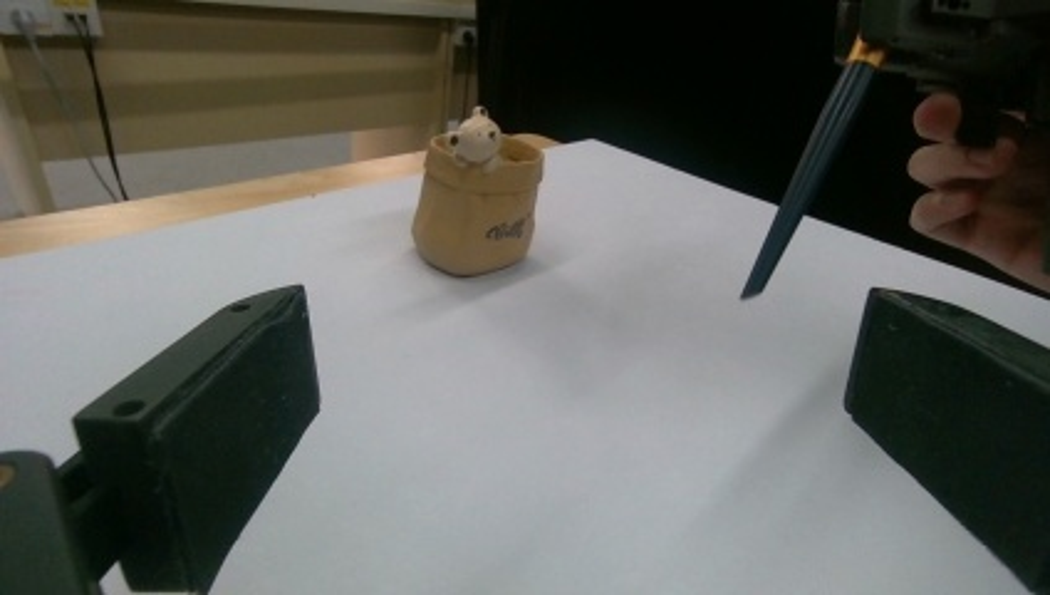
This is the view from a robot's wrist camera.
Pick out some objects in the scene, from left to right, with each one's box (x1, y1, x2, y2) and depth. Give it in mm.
- tan fabric pouch: [411, 136, 542, 275], 337 mm
- small white animal figurine: [448, 107, 503, 174], 309 mm
- white power outlet: [453, 22, 478, 47], 1855 mm

